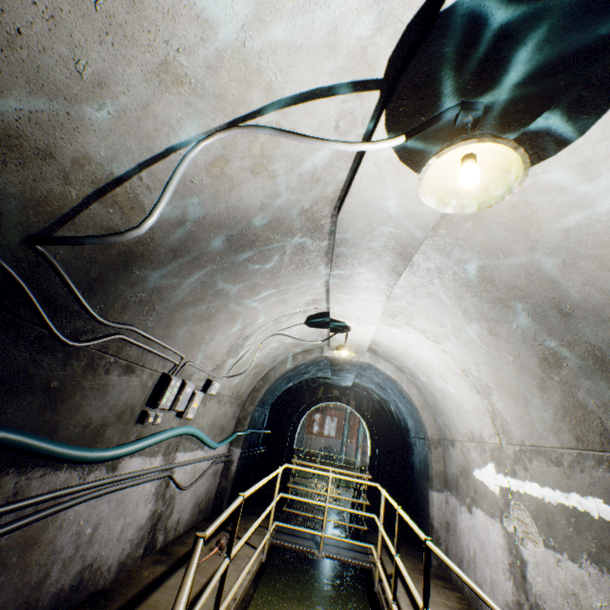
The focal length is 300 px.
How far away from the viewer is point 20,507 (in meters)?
2.04

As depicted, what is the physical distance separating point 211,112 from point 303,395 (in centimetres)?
1312

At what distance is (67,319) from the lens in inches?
80.7

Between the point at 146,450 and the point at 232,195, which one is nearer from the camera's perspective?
the point at 232,195

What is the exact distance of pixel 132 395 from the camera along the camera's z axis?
126 inches

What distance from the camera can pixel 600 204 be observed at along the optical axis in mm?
1897

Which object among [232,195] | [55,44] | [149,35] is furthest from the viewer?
[232,195]

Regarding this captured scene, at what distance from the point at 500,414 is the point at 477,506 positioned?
1838 mm

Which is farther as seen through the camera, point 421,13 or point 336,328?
point 336,328

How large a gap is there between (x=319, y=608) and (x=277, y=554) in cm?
187

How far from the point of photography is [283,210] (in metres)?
2.74

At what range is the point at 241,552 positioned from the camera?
15.6ft

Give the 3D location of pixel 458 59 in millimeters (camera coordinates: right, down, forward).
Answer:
(751, -1197, 1487)

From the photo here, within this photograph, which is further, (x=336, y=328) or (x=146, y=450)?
(x=336, y=328)

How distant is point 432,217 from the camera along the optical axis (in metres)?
2.53

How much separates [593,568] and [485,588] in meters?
2.30

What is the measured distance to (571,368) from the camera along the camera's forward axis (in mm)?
2727

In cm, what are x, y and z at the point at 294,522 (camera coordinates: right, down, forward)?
(-33, 719, 1006)

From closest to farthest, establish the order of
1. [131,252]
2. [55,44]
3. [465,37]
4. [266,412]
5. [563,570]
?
[55,44], [465,37], [131,252], [563,570], [266,412]

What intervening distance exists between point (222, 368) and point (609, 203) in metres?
4.86

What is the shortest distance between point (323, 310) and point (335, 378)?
6.49 meters

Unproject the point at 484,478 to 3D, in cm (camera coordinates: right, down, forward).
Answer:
(268, 260, 455)

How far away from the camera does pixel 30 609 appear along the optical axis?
2428 mm
